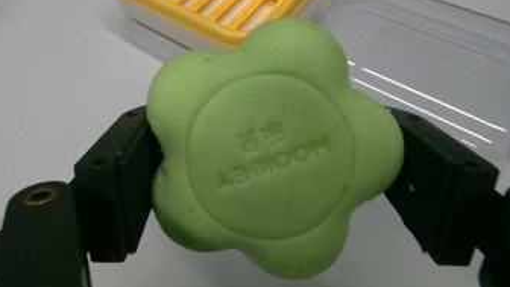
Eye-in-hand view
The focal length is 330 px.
Input: To pick up the green flower-shaped soap, how wide is it across?
A. 5.6 cm
B. 2.8 cm
Output: A
Input: If I'm looking through this camera, how far away is the green flower-shaped soap?
A. 10.3 cm
B. 15.0 cm
C. 7.1 cm
Output: C
